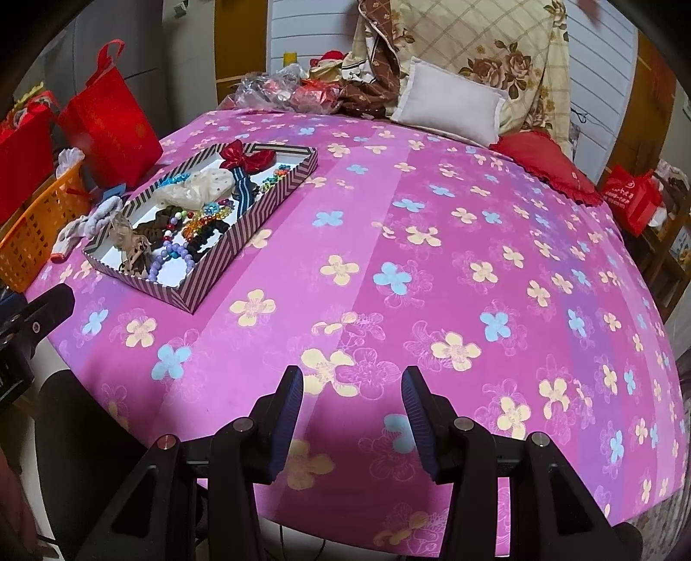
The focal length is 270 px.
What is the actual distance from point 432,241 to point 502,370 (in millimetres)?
174

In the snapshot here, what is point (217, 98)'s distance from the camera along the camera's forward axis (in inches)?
41.50

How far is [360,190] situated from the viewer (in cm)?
37.0

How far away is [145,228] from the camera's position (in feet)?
0.870

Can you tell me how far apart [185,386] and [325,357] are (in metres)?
0.119

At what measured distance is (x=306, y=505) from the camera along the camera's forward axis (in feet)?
0.454

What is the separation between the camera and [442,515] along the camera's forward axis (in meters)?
0.135

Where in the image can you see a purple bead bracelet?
(171,255)

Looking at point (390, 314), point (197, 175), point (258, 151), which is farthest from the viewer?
point (258, 151)

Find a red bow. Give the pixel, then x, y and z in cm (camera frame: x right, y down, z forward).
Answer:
[242,156], at (-18.6, -26.2, 39.0)

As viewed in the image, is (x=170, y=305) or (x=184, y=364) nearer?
(x=184, y=364)

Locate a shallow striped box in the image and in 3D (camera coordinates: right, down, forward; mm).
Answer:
[277, 196], at (-91, -139, 312)

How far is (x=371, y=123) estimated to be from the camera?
638mm

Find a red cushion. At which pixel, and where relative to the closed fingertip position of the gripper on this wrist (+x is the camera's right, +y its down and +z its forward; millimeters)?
(549,166), offset (618, -464, 430)

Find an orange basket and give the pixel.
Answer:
(30, 233)

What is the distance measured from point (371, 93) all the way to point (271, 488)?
43.53 inches

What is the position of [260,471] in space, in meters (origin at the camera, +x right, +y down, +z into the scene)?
(-0.025, 0.047, 0.062)

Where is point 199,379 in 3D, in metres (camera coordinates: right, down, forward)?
(-0.119, 0.059, 0.185)

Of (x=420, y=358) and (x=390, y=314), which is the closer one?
(x=420, y=358)

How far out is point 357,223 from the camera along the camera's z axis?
316mm

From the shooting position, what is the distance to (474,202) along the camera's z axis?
393mm

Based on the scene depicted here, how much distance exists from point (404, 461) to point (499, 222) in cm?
37.6

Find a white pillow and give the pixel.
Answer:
(454, 102)
